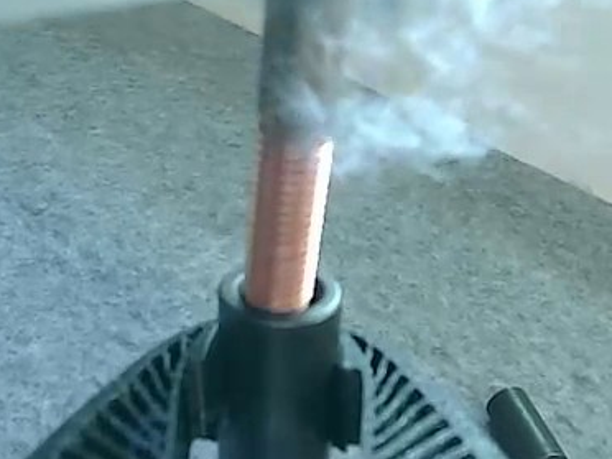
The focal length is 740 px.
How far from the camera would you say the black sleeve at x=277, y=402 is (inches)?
4.3 inches.

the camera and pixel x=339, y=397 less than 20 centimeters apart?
Yep.

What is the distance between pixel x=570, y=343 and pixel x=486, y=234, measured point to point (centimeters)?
9.0 centimeters.

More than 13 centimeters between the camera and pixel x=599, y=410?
Yep.

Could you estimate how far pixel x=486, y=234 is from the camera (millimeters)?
428 millimeters.

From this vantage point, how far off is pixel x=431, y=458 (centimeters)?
9.3 centimeters.

